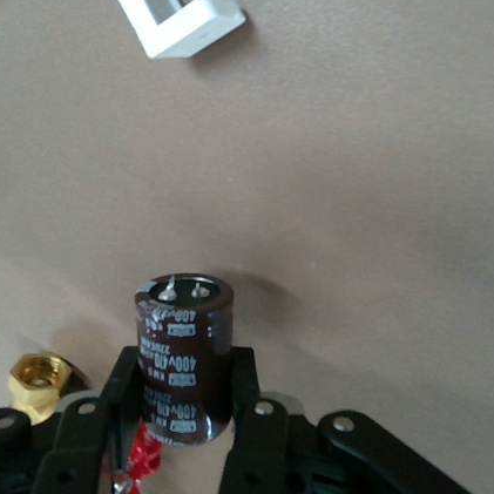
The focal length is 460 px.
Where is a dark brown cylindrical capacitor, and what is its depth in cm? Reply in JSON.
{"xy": [183, 320], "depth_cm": 12.7}
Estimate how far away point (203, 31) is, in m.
0.137
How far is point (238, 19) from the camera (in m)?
0.142
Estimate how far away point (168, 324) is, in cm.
12.8
